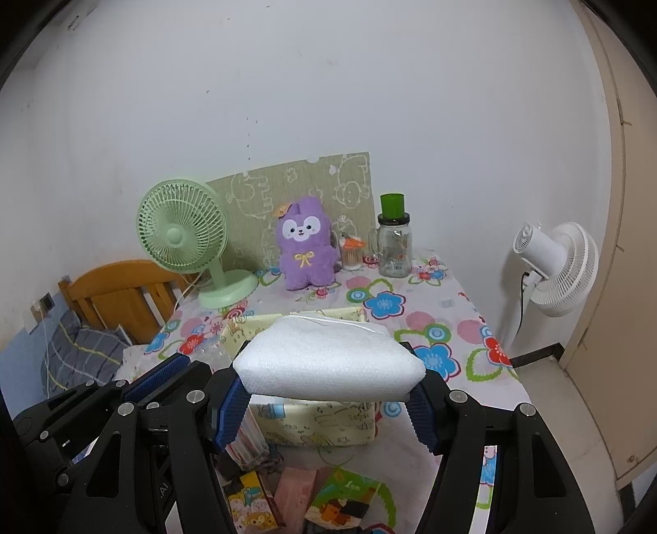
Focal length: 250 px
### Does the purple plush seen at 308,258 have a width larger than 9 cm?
yes

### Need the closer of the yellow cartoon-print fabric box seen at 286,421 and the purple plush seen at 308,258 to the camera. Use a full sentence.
For the yellow cartoon-print fabric box seen at 286,421 versus the purple plush seen at 308,258, closer to the camera is the yellow cartoon-print fabric box.

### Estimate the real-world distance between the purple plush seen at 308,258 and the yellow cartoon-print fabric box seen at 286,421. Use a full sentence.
The Euclidean distance from the purple plush seen at 308,258 to the yellow cartoon-print fabric box seen at 286,421 measures 39.4 cm.

